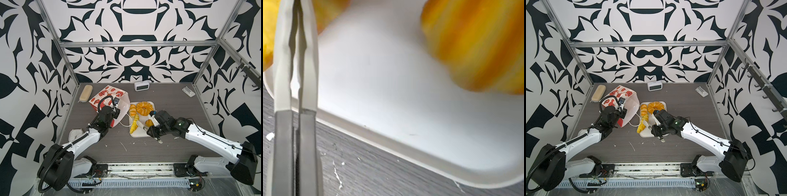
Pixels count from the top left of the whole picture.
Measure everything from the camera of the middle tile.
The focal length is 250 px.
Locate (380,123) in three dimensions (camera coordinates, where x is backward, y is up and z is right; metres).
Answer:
(-0.218, -0.021, -0.012)

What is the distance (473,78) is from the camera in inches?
6.95

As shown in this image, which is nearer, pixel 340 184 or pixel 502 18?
pixel 502 18

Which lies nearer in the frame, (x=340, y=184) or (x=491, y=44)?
(x=491, y=44)

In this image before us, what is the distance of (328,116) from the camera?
21.6cm

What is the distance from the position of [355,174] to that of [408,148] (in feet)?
0.17

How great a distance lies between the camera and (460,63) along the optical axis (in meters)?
0.18

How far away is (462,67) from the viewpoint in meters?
0.18

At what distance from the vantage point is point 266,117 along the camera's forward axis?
0.734ft

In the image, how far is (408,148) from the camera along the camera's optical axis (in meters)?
0.21

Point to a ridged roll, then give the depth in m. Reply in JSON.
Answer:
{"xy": [510, 30], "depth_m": 0.165}

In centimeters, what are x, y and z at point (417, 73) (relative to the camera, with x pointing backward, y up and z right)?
(-21.6, 1.8, 1.5)

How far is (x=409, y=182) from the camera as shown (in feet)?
0.72

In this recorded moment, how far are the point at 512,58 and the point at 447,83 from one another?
0.177 feet

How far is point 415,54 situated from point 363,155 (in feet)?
0.29

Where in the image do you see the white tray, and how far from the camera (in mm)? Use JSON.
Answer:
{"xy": [415, 117], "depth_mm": 217}

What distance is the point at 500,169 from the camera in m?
0.21

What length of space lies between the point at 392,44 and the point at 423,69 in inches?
1.22
